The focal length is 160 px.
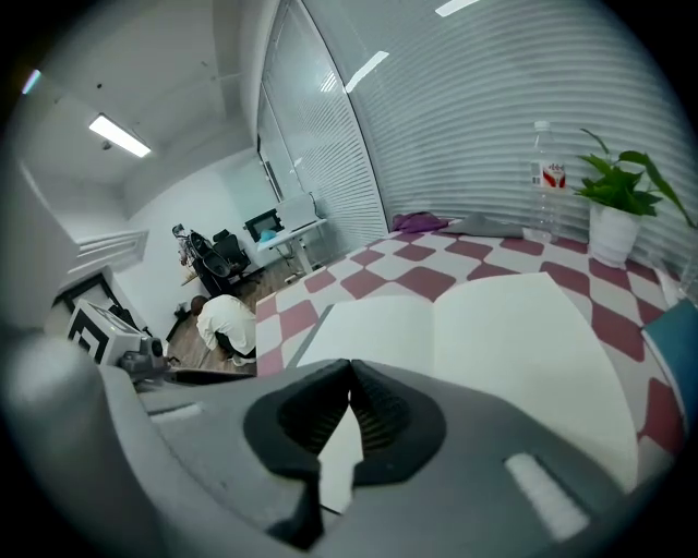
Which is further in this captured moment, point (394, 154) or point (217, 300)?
point (217, 300)

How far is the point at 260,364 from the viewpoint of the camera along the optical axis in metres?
0.198

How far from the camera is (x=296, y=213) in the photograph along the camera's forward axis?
128.2 cm

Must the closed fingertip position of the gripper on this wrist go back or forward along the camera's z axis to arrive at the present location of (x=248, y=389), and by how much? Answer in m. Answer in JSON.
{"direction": "back", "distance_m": 0.051}

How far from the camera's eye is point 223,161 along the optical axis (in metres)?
2.388

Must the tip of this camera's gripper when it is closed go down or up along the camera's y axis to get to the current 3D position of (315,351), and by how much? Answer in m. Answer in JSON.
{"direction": "down", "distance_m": 0.038}

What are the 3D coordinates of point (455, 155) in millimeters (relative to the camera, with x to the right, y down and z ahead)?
(298, -350, 355)

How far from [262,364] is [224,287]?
3.102 m

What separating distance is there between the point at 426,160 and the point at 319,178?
924 mm

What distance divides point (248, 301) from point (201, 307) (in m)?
1.321

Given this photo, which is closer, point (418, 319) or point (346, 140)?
point (418, 319)

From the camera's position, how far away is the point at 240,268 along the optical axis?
9.150 feet

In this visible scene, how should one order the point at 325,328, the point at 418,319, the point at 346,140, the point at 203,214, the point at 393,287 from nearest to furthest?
the point at 418,319, the point at 325,328, the point at 393,287, the point at 346,140, the point at 203,214

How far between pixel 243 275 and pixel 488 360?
3.890m

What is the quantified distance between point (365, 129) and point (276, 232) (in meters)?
1.380

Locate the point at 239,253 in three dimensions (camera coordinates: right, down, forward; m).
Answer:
(-2.170, -0.498, 2.868)

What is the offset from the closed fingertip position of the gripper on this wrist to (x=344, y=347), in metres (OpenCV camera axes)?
(0.000, 0.028, 0.080)

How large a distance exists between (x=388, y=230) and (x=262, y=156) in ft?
11.498

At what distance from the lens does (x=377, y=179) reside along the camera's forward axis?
0.666m

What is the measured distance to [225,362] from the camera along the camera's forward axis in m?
1.337

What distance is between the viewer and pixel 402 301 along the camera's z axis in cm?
22.3

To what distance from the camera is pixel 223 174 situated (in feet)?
8.125

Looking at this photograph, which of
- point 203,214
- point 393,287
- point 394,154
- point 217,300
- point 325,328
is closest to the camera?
point 325,328

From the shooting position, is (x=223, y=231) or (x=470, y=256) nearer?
(x=470, y=256)

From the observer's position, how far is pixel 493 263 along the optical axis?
22.2 cm

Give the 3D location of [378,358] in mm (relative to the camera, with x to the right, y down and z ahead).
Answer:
(30, 83, 161)

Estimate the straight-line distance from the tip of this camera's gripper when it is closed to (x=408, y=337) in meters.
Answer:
0.095
